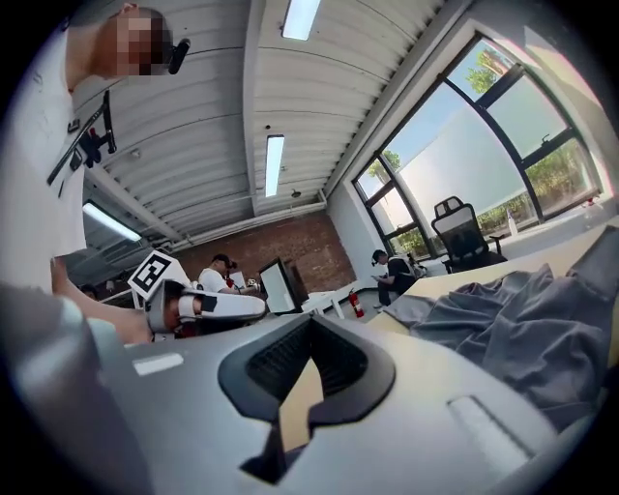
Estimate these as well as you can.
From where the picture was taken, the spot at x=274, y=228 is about 3.46 m away.
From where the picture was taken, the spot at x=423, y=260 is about 2.21 m away.
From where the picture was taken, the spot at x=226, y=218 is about 3.04 m away.
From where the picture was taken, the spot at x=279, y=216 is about 3.26 m away.
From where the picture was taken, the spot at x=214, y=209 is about 2.52 m away.
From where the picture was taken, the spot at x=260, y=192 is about 2.73 m away.
